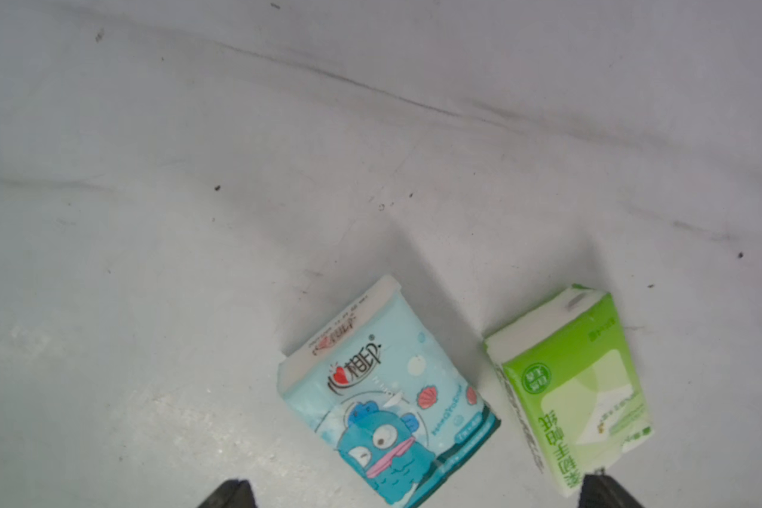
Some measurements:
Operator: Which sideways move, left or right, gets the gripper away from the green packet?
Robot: left
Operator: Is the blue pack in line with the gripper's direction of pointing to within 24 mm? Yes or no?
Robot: yes
